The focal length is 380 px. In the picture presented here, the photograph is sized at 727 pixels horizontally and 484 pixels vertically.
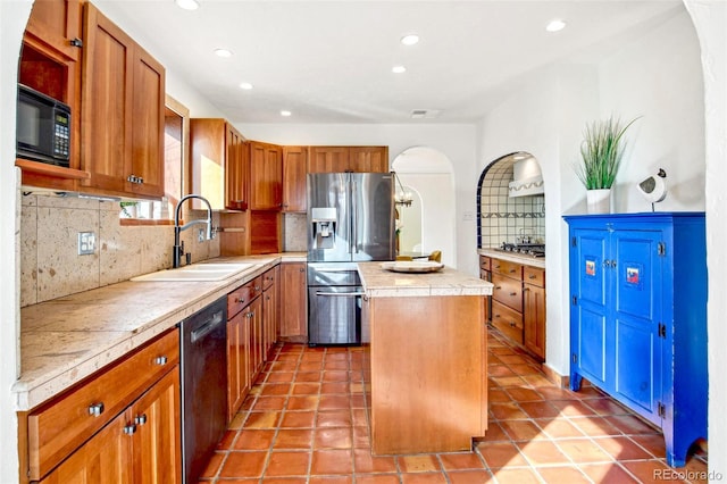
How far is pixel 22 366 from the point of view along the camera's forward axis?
0.90 metres

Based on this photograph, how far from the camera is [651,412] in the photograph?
2090 mm

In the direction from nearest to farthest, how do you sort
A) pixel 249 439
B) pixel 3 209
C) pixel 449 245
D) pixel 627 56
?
pixel 3 209 < pixel 249 439 < pixel 627 56 < pixel 449 245

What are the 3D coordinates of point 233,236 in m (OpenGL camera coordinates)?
(-1.42, 0.06, -4.11)

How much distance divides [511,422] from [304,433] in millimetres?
1300

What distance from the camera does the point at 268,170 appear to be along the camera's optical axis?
169 inches

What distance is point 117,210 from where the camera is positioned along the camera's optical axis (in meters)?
2.24

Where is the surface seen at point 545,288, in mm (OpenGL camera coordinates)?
(1554, -392, -3209)

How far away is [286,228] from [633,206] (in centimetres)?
361

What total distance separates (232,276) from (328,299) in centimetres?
171

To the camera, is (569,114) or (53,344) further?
(569,114)

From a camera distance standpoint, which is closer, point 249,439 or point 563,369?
point 249,439

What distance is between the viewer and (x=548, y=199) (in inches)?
125

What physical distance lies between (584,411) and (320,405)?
1780 millimetres

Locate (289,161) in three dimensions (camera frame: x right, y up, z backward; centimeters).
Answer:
(-89, 95, -448)

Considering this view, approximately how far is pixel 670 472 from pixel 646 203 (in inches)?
65.1

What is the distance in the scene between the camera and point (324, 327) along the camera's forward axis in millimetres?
3943

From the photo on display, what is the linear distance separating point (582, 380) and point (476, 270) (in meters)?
2.07

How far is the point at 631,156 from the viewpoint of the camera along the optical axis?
9.09 ft

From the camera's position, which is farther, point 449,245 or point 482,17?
point 449,245

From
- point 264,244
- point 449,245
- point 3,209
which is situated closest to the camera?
point 3,209

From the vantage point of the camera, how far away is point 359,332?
13.0 ft

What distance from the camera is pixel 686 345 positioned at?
6.44ft
